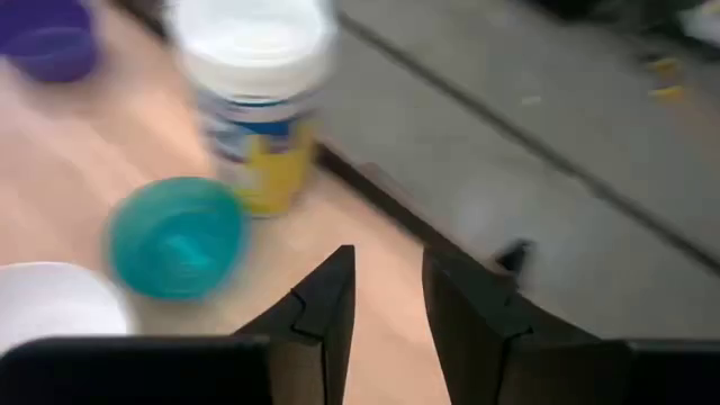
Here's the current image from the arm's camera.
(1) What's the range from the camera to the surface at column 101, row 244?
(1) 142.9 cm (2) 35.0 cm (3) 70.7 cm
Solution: (2) 35.0 cm
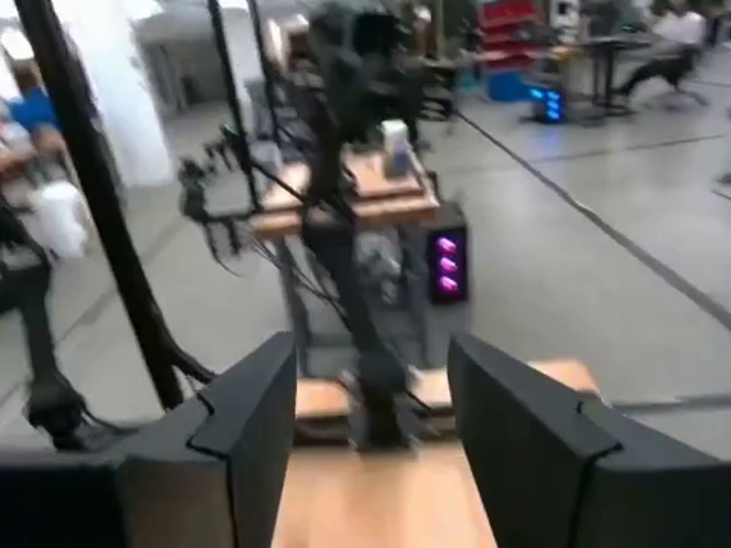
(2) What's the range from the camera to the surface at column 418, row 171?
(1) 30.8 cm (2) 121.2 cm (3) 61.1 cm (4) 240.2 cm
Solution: (4) 240.2 cm
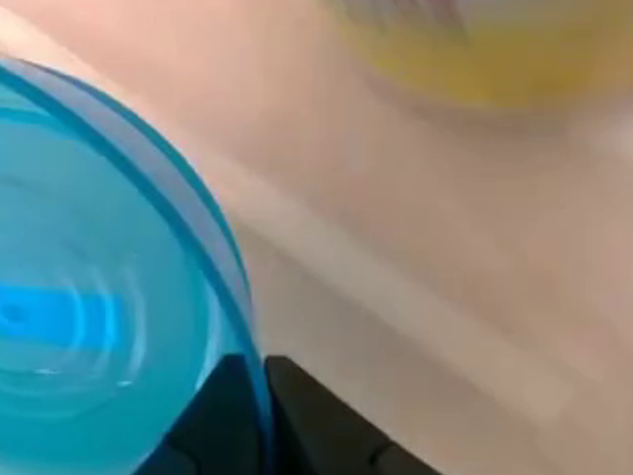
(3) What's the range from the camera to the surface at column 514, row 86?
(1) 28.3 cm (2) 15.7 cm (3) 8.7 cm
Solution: (2) 15.7 cm
